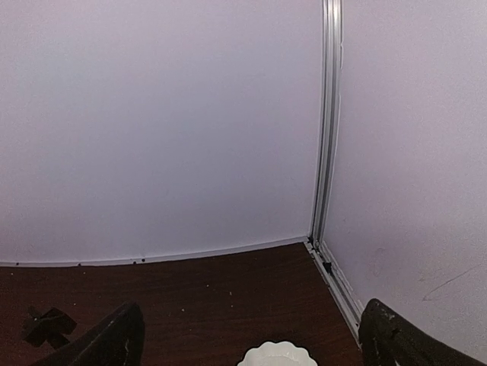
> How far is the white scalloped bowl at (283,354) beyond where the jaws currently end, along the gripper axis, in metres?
That'd be 0.165 m.
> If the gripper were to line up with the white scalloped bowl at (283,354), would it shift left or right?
Pretty sure it's right.
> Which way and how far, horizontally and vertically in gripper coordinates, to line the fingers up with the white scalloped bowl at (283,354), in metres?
Go 0.061 m to the right and 0.341 m down.
